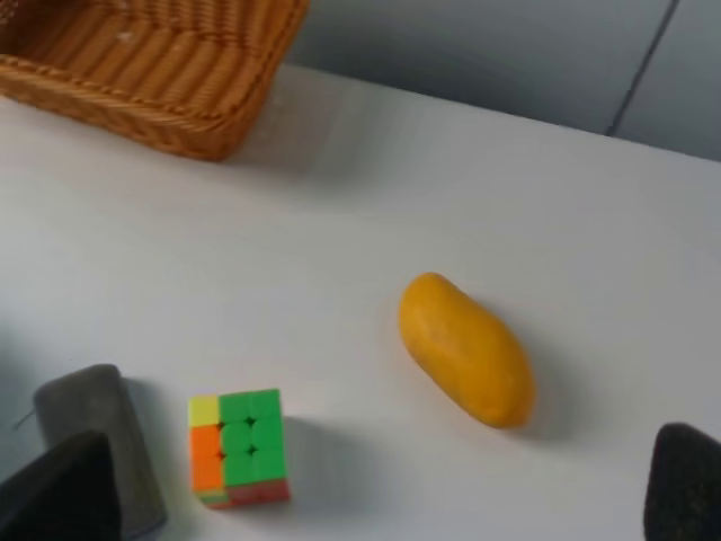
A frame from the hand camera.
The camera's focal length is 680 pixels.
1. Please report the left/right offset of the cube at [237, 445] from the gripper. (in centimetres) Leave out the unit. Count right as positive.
-6.8
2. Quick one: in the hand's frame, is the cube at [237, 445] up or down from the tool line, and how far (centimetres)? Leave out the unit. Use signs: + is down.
+17.2
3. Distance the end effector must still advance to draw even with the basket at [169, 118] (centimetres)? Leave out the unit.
38.4
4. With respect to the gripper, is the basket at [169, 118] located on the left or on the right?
left
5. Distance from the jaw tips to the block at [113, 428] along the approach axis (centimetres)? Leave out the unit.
26.4
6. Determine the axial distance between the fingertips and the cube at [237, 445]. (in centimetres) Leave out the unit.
23.0
